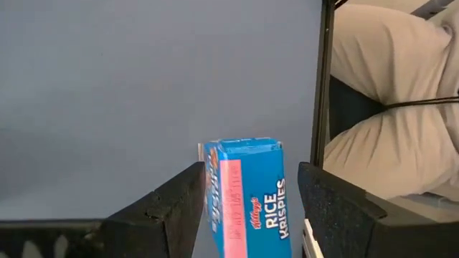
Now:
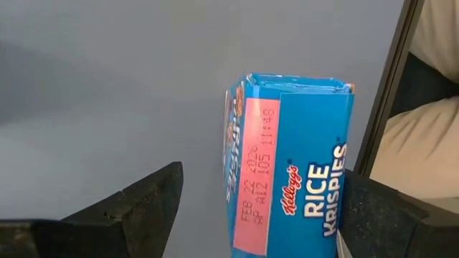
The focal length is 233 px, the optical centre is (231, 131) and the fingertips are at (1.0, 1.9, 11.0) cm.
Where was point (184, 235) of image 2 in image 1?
out of view
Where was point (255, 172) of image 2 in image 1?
[231, 205]
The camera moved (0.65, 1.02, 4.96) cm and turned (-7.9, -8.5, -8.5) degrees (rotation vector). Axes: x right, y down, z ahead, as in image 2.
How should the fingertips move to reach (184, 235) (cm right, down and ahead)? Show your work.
In image 1: out of view, so can't triangulate
Depth ≈ 22.6 cm
Right of the camera = (x − centre x) × depth / focal length = (184 − 231) × 22.6 / 233 = -4.6 cm
Down from the camera = (y − centre y) × depth / focal length = (235 − 131) × 22.6 / 233 = 10.1 cm
From the fingertips = (right, down, depth) − fingertips = (-4.6, 10.1, 22.6) − (1.0, 1.9, 11.0) = (-5.6, 8.2, 11.6) cm
Is that point where the fingertips would close? no
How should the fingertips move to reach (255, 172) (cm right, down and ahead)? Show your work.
In image 1: (231, 205)
Lens distortion: small
Without the rotation = (231, 205) rotated by (7.9, 8.5, 8.5) degrees = (257, 173)
Shift in x = 257 − 255 = 2 px, too small to triangulate
Depth ≈ 8.0 cm
Right of the camera = (x − centre x) × depth / focal length = (255 − 231) × 8.0 / 233 = 0.8 cm
Down from the camera = (y − centre y) × depth / focal length = (172 − 131) × 8.0 / 233 = 1.4 cm
From the fingertips = (right, down, depth) − fingertips = (0.8, 1.4, 8.0) − (1.0, 1.9, 11.0) = (-0.2, -0.5, -3.0) cm
Is that point where the fingertips would close? maybe
